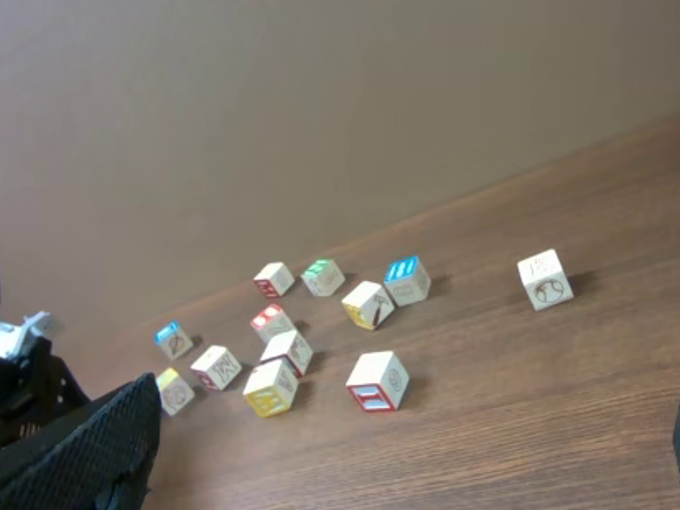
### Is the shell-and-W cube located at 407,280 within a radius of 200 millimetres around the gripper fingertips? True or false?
false

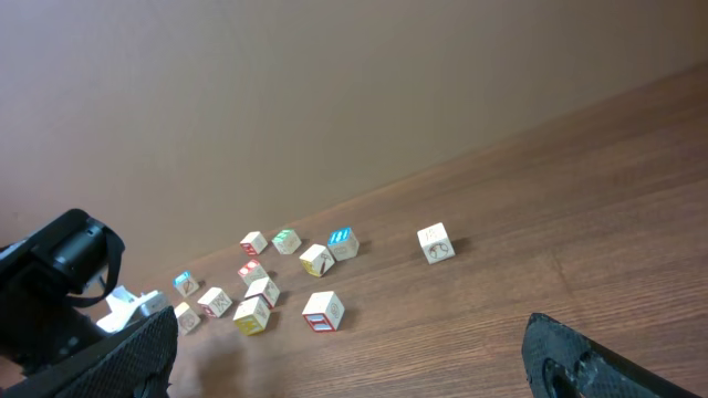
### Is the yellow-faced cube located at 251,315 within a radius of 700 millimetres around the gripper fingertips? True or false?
true

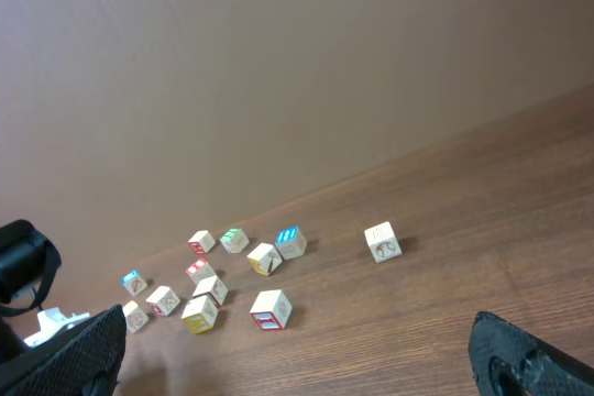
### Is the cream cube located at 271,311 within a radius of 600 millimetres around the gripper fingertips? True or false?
true

